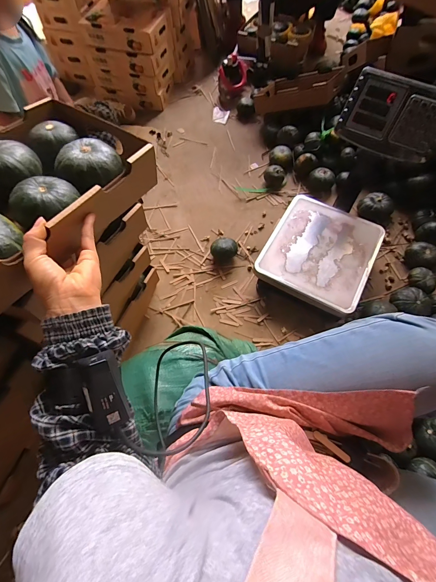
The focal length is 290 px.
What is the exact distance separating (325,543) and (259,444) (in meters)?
0.084

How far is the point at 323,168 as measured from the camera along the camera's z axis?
0.999 m

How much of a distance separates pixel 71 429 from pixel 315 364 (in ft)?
1.057

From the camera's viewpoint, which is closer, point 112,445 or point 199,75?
point 112,445

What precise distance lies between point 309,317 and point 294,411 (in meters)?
0.468

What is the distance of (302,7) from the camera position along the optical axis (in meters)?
1.292

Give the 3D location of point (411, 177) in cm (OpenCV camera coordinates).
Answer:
(60.8, -35.9, 91.3)

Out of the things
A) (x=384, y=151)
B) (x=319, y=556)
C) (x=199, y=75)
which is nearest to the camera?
(x=319, y=556)

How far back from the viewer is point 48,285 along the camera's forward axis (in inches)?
11.11

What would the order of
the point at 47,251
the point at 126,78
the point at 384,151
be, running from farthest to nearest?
1. the point at 126,78
2. the point at 384,151
3. the point at 47,251

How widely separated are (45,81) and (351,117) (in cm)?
91.0

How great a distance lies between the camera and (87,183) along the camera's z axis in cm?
38.6

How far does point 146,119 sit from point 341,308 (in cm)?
109.7

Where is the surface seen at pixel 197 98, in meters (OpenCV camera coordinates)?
(-0.096, -0.866, 1.272)

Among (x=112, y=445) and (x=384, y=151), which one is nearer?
(x=112, y=445)

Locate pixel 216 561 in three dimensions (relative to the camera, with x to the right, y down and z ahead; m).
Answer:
(-0.001, 0.129, 0.138)

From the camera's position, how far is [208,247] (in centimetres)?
94.4

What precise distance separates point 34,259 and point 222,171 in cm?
92.3

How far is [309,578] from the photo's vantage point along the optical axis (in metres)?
0.142

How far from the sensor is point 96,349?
275 mm

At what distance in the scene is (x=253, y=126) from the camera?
3.962ft

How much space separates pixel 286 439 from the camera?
251 mm
